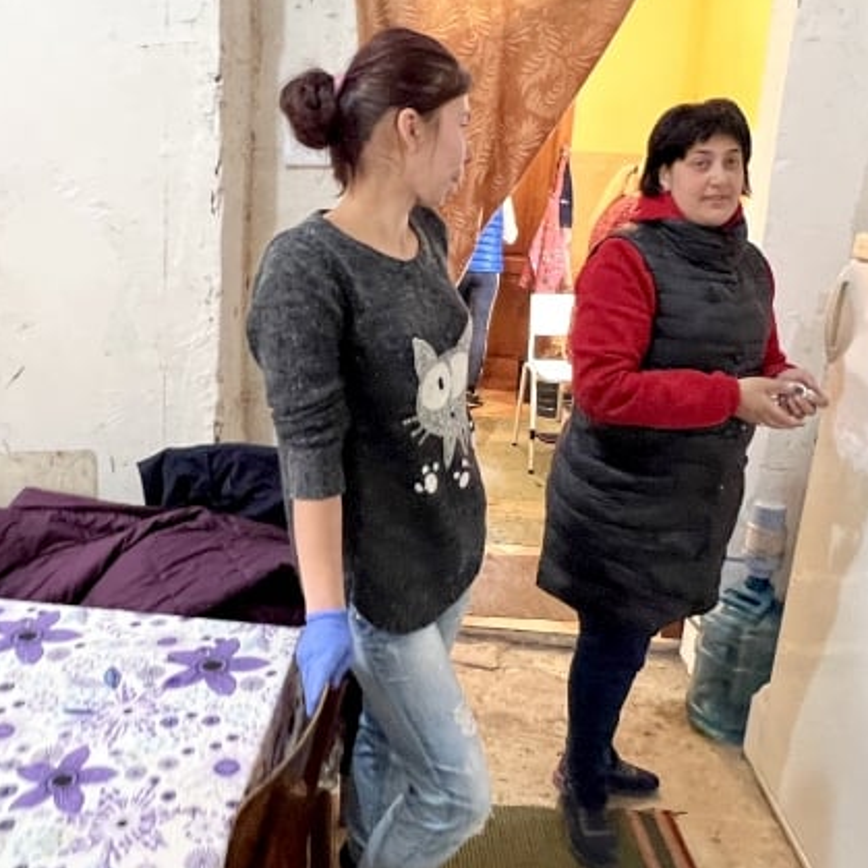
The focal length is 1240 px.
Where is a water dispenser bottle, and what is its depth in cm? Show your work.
Location: (740, 634)
Endpoints: (711, 736), (773, 502)
Span in the image = sqrt((773 - 711)^2 + (736 - 502)^2) = 242 px
True span ≈ 51.4 cm
Depth = focal length * true span / span in the image = 1240 * 51.4 / 242 = 263.4 cm
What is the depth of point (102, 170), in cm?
244.3
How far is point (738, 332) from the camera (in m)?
1.969
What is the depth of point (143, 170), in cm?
243.6
